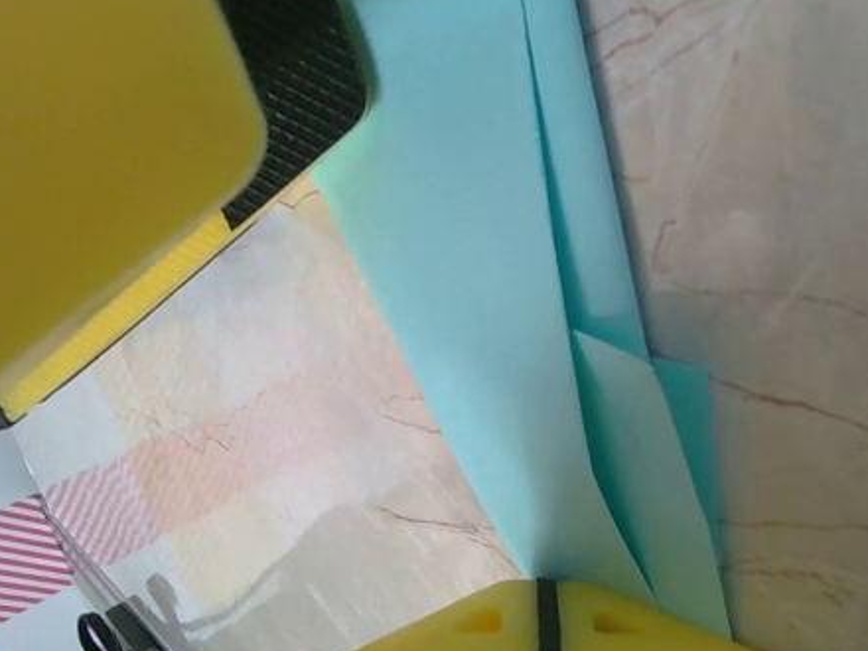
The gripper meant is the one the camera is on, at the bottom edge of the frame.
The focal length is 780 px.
right shift needed to reach the paper at column 452, row 251?

No.

How far is the paper at column 452, row 251 in front of your fingers, counting only the gripper's forward direction?

9 mm.

